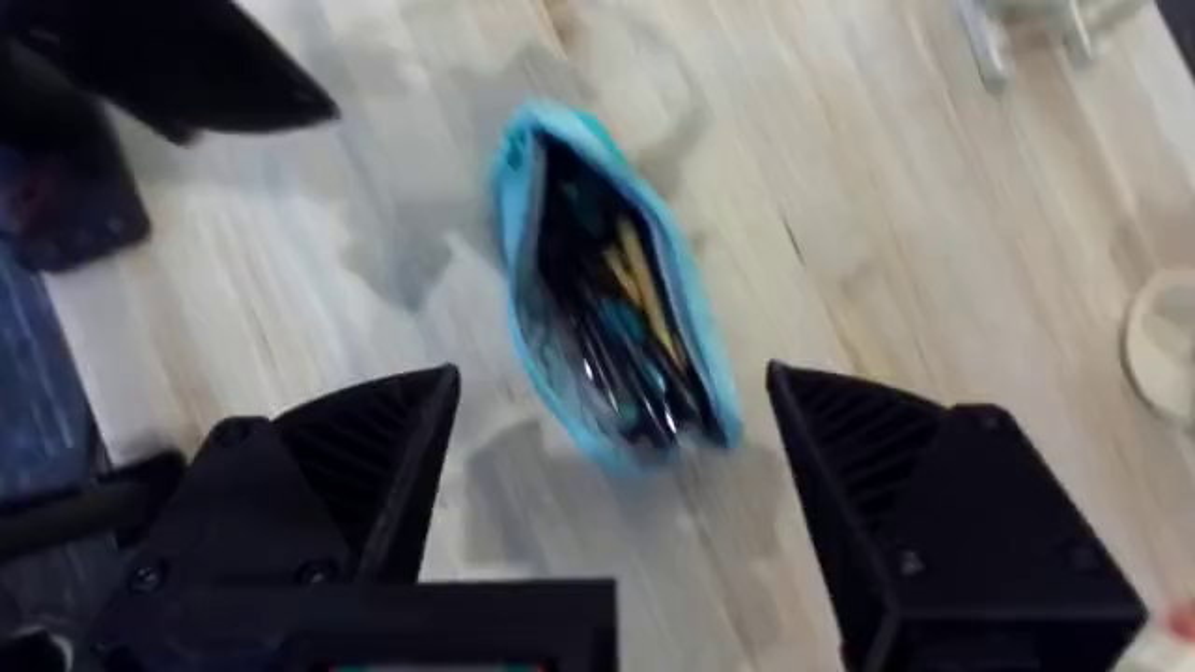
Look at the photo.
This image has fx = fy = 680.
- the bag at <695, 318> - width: 4.0 inches
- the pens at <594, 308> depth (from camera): 15.8 inches
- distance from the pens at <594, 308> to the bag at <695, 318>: 2.6 inches
